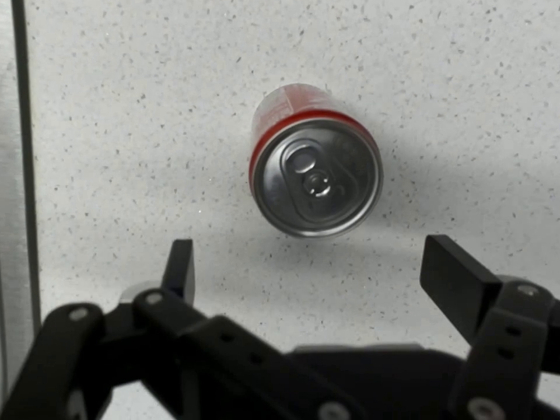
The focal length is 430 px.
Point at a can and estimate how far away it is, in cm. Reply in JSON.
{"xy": [315, 162], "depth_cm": 17.2}
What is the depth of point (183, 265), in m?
0.14
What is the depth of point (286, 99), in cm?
20.9
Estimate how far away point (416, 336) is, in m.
0.33
